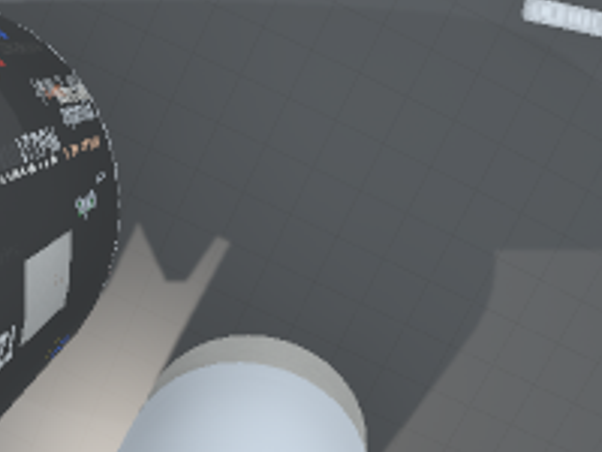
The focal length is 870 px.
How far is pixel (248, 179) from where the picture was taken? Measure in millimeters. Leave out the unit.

155

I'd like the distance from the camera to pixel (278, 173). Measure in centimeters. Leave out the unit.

15.4

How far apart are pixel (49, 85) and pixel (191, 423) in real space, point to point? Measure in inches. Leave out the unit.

2.2

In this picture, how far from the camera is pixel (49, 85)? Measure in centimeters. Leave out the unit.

13.2

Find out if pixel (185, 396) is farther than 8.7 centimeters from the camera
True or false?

true

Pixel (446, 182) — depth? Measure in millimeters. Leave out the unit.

153

